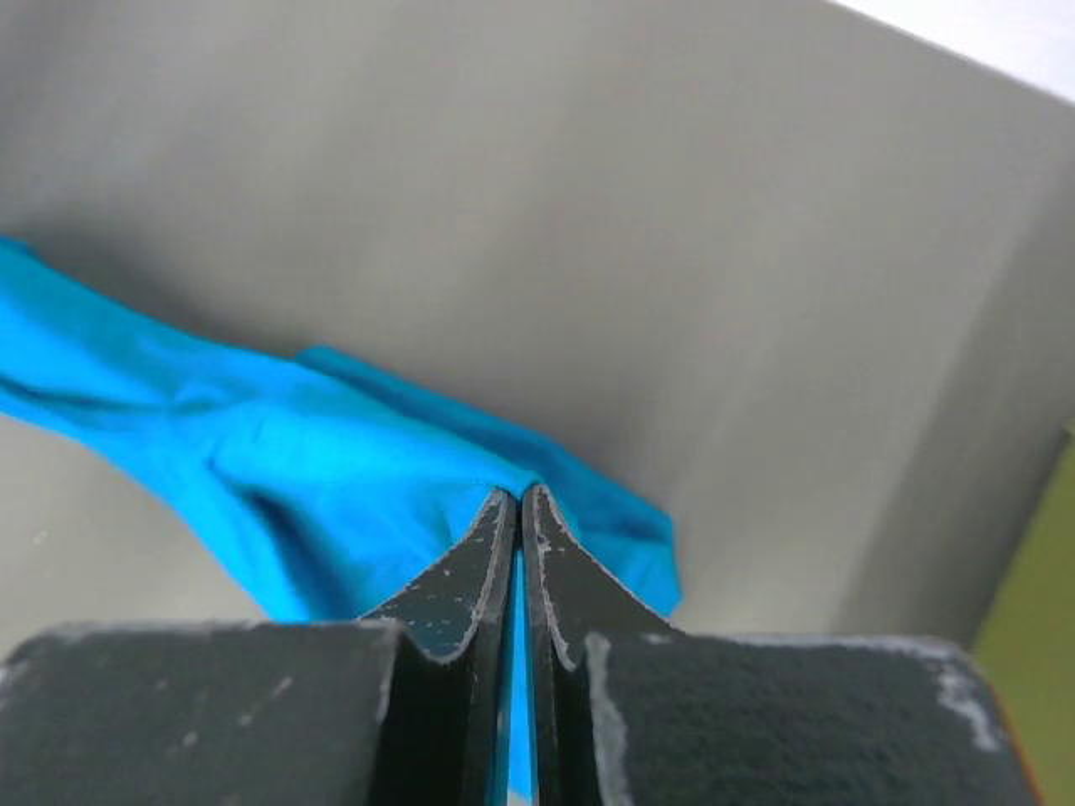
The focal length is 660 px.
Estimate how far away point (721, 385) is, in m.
0.331
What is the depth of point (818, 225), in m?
0.328
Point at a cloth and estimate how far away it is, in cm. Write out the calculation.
Pixel: (288, 472)
Opposite edges: (263, 609), (362, 363)
Apparent size = sqrt((362 - 263)**2 + (609 - 363)**2) = 265 px
Real size ~ 13.5 cm
Distance = focal length * real size / apparent size = 660 * 13.5 / 265 = 33.6 cm
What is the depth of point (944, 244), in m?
0.319
